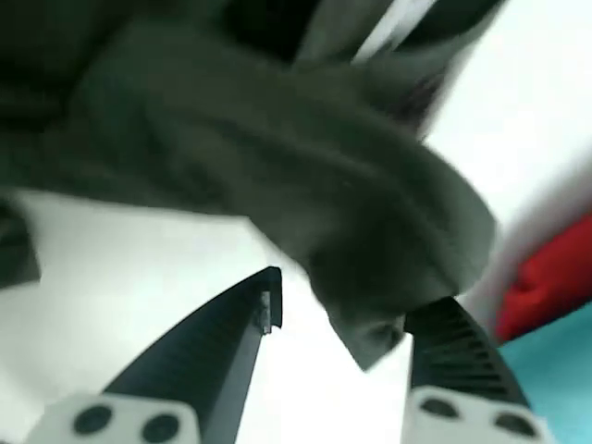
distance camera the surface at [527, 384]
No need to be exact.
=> About 13 cm.
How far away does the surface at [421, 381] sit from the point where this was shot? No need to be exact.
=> About 8 cm.
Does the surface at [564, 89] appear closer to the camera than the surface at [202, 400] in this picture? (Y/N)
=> N.
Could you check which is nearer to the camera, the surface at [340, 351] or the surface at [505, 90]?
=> The surface at [505, 90].
